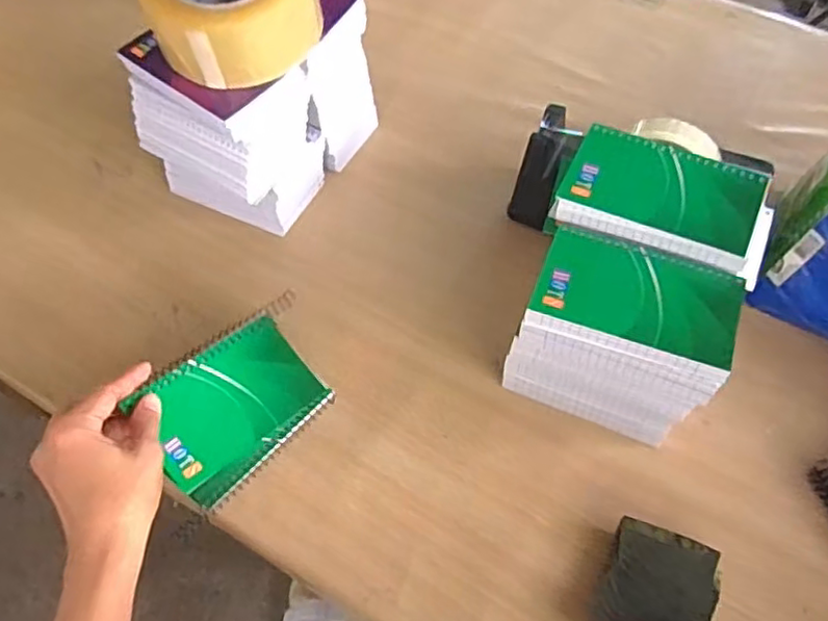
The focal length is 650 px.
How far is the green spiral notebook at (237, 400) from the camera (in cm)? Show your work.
Endpoints: (165, 475), (302, 360)
True size ≈ 13.7 cm
Size in the image = √((302 - 165)² + (475 - 360)²) = 179 px
Distance = focal length · true size / size in the image = 650 · 13.7 / 179 = 49.7 cm
